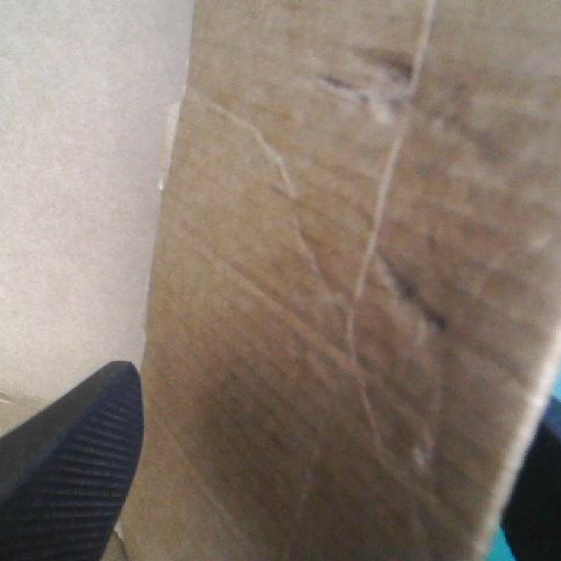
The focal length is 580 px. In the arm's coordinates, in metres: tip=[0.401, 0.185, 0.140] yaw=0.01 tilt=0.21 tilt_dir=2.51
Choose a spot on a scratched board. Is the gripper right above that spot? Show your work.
Scratched board: at (376, 269)
Where the gripper would land: (311, 405)
Offset right in the image ≈ 0.013 m
Offset up in the image ≈ 0.039 m
Image right, in the arm's axes = (cos(yaw), sin(yaw)) = (cos(0.01), sin(0.01)) = (1.000, 0.010)
Image up, in the arm's axes = (-sin(yaw), cos(yaw)) = (-0.010, 1.000)
Move = offset right * image right + offset up * image up = 0.013 * (1.000, 0.010) + 0.039 * (-0.010, 1.000) = (0.013, 0.039) m
Target = tip + move = (0.401, 0.185) + (0.013, 0.039) = (0.414, 0.224) m
Length of the move = sqrt(0.013^2 + 0.039^2) = 0.041 m
Lined up (within 0.02 m)? 0.041 >= 0.02, so no
